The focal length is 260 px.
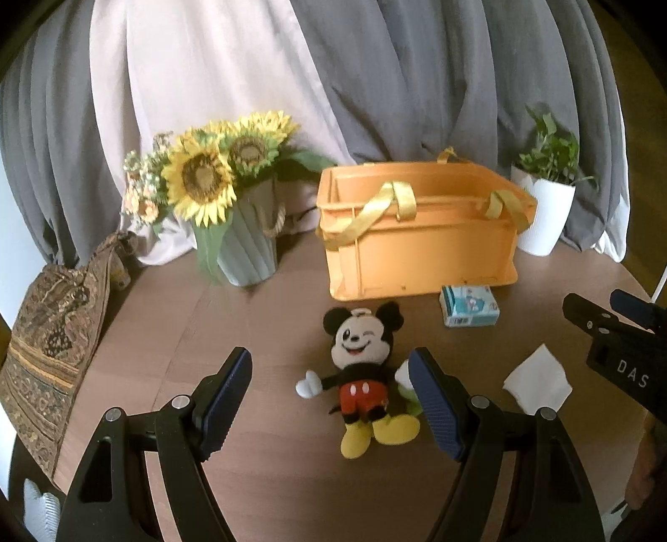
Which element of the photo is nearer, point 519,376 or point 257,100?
point 519,376

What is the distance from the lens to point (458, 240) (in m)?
0.295

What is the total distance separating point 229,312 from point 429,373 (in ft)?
1.117

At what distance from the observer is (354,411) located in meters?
0.194

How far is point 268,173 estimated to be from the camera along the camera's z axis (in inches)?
13.50

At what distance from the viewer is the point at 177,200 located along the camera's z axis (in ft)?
0.801

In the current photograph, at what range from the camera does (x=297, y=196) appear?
1.644 feet

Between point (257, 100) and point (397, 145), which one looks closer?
point (257, 100)

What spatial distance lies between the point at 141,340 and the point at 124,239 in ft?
0.941

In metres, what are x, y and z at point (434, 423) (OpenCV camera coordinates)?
(0.036, 0.054, 0.075)

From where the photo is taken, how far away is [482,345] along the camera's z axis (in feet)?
0.853

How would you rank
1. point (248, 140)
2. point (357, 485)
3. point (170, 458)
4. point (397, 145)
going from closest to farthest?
point (170, 458) < point (357, 485) < point (248, 140) < point (397, 145)

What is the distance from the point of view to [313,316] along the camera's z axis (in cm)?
34.0

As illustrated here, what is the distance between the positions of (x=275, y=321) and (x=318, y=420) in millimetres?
156

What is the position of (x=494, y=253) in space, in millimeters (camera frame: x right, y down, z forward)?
(222, -26, 306)

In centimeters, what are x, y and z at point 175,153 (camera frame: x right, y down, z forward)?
(-17.6, -13.5, 22.8)

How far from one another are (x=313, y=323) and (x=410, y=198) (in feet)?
0.639

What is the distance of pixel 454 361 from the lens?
0.251m

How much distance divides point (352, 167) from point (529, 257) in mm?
367

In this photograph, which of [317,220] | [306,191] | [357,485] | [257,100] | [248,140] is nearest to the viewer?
[357,485]

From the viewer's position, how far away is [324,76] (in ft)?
1.325

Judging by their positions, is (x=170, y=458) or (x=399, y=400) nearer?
(x=170, y=458)

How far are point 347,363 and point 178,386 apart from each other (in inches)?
8.64
